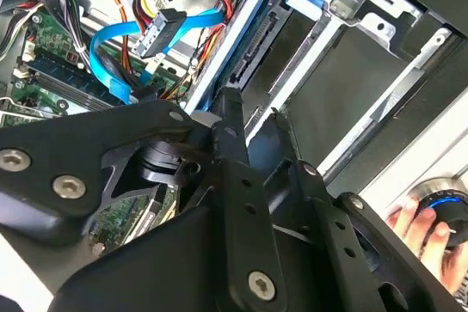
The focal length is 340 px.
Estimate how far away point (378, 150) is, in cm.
17.4
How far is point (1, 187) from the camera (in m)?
0.061
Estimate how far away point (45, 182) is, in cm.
6.6
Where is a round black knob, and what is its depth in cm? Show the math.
Position in the image: (445, 195)
Endpoints: (431, 180), (462, 242)
Size in the image = sqrt((462 - 431)**2 + (242 - 180)**2) = 69 px
Real size ~ 7.5 cm
Depth = focal length * real size / size in the image = 340 * 7.5 / 69 = 37.0 cm
